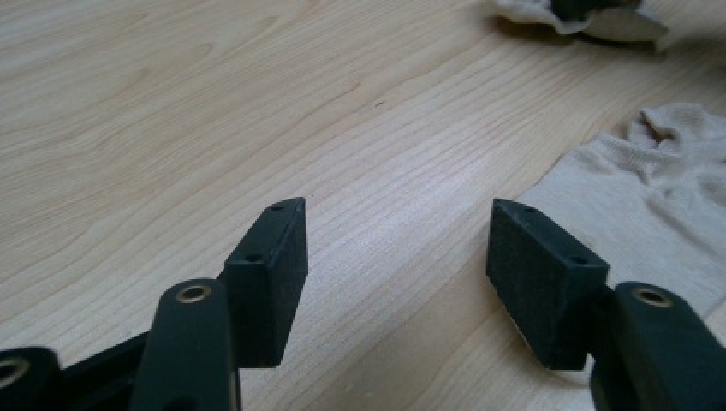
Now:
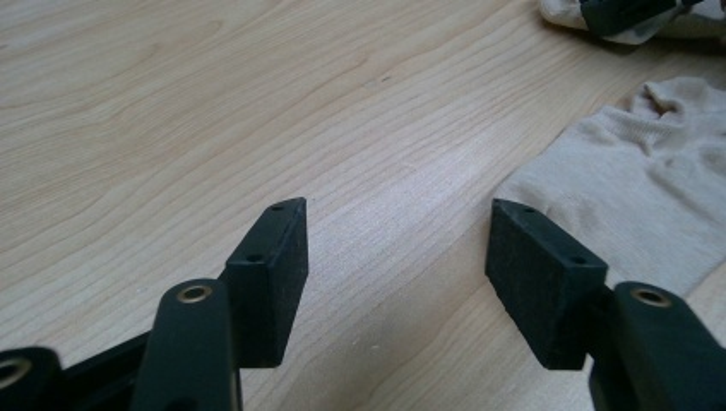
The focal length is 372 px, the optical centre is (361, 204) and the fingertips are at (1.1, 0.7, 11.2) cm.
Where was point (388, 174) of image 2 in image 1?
[382, 205]
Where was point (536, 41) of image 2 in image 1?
[532, 64]
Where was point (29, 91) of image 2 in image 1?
[12, 119]
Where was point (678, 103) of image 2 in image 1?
[675, 130]
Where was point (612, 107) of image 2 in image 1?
[608, 134]
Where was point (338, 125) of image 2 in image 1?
[330, 154]
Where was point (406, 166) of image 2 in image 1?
[401, 198]
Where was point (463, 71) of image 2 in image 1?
[457, 95]
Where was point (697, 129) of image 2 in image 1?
[695, 157]
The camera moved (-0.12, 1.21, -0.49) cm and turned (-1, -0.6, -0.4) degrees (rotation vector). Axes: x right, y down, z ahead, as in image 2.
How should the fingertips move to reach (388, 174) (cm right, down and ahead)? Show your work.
Match in image 1: (382, 205)
Lens distortion: small
Without the rotation = (382, 205) rotated by (1, 0.6, 0.4) degrees = (386, 199)
Disparity in y = 199 - 174 = 25 px
Pixels from centre = 199 - 204 = -5 px
Depth = (focal length * move down - pixels from centre * move ahead) / disparity = (372 * 1.21 - (-5) * (-0.49)) / 25 = (450.12 - 2.45) / 25 = 447.67 / 25 = 17.9 cm
Right of the camera = (x - centre x) * depth / focal length = (388 - 361) * 17.9 / 372 = 1.3 cm
Down from the camera = (y - centre y) * depth / focal length = (174 - 204) * 17.9 / 372 = -1.4 cm
Offset = (right, down, depth) - fingertips = (1.3, -1.4, 17.9) - (1.1, 0.7, 11.2) = (0.2, -2.1, 6.7) cm
Would the fingertips close on that exact spot? no
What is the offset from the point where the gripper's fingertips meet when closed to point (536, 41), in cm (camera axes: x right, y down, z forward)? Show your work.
Match in image 1: (532, 64)
Lens distortion: small
Without the rotation = (532, 64) rotated by (1, 0.6, 0.4) degrees = (539, 57)
Disparity in y = 57 - 41 = 16 px
Pixels from centre = 57 - 204 = -147 px
Depth = (focal length * move down - pixels from centre * move ahead) / disparity = (372 * 1.21 - (-147) * (-0.49)) / 16 = (450.12 - 72.03) / 16 = 378.09 / 16 = 23.6 cm
Right of the camera: about 11.3 cm
Down from the camera: about -10.4 cm
Offset = (right, down, depth) - fingertips = (11.3, -10.4, 23.6) - (1.1, 0.7, 11.2) = (10.2, -11.1, 12.4) cm
Would the fingertips close on that exact spot? no
